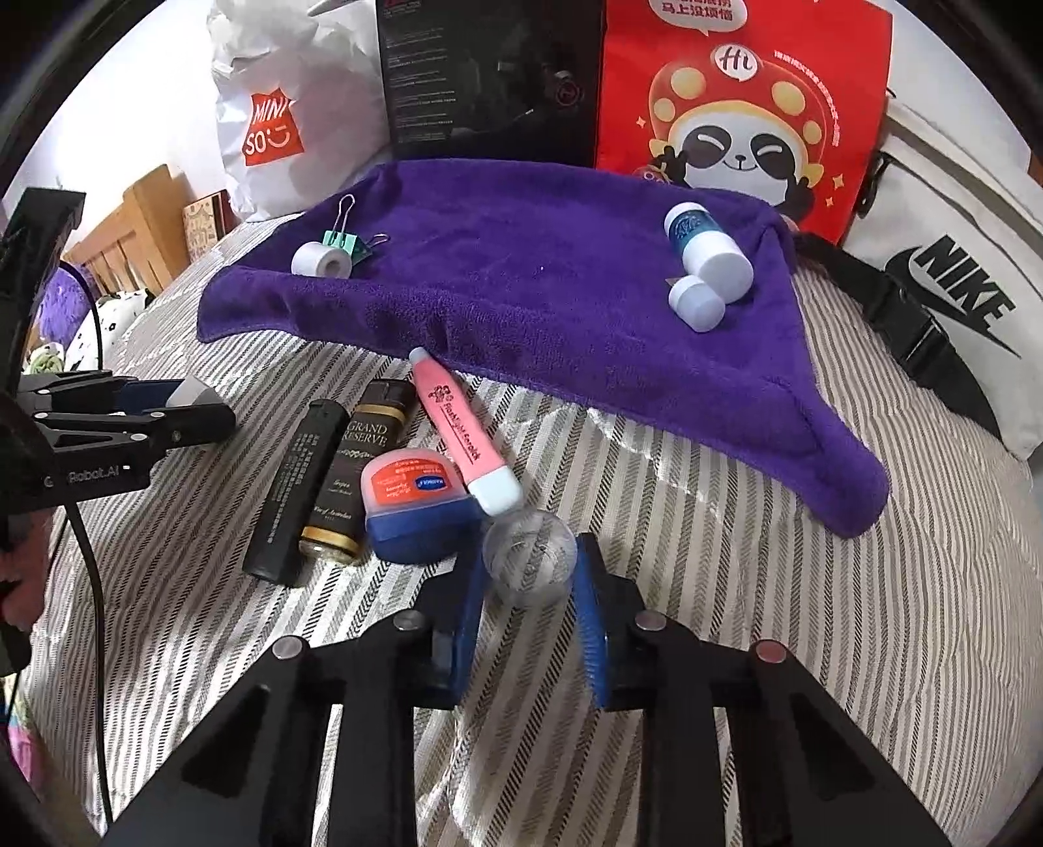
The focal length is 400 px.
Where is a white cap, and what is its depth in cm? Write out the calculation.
Position in the image: (497, 489)
Edges: (486, 473), (508, 512)
Apparent size = sqrt((508 - 486)**2 + (512 - 473)**2) = 45 px
Real size ~ 1.5 cm
Distance from the camera = focal length * real size / apparent size = 400 * 1.5 / 45 = 13.3 cm
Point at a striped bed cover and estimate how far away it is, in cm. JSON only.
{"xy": [523, 771], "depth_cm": 8.6}
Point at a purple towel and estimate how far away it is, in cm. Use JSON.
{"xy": [523, 272], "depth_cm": 21.8}
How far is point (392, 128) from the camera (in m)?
0.295
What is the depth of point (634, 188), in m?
0.250
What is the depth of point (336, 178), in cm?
31.8
